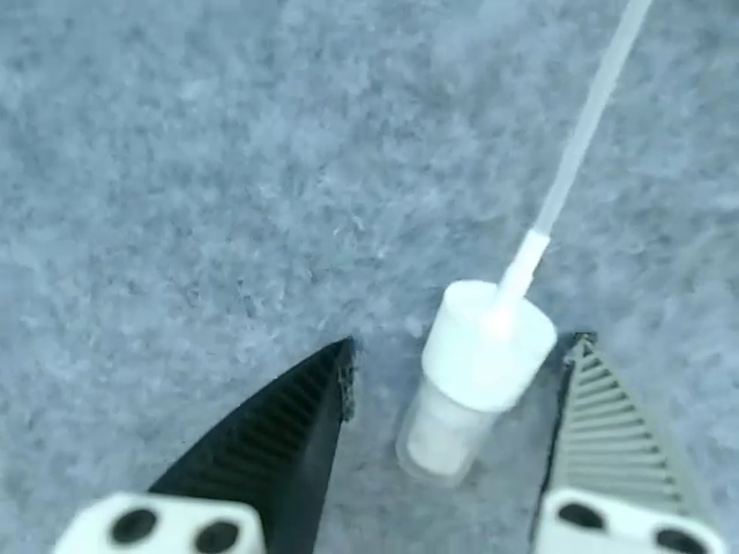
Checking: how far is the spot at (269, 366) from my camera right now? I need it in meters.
Roughly 0.124 m.
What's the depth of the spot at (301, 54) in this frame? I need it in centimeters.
Roughly 9.5 cm from the viewpoint.
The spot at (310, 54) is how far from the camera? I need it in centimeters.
The camera is 9.5 cm from the spot at (310, 54).
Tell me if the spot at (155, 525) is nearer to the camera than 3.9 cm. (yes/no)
no
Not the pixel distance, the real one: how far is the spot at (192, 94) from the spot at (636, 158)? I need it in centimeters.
The distance is about 8.5 cm.
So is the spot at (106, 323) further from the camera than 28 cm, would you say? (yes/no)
no
